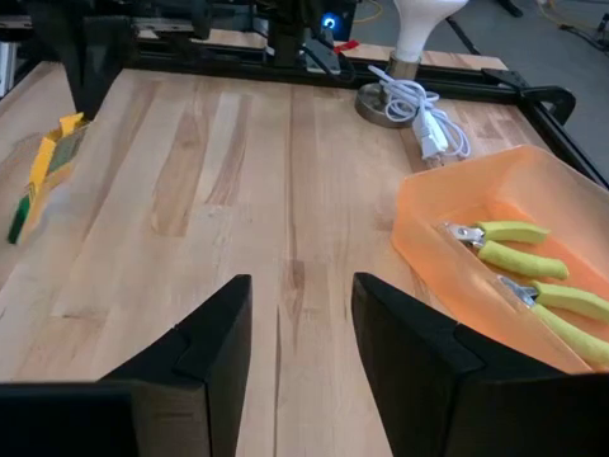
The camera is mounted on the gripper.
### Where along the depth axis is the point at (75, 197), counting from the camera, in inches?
15.3 inches

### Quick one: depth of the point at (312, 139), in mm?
519 millimetres

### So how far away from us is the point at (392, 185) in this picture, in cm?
47.2 centimetres

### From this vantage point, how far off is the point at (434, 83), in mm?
636 millimetres

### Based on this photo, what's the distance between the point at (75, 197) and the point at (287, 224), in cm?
21.1 centimetres

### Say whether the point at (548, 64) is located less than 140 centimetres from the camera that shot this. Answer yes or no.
no

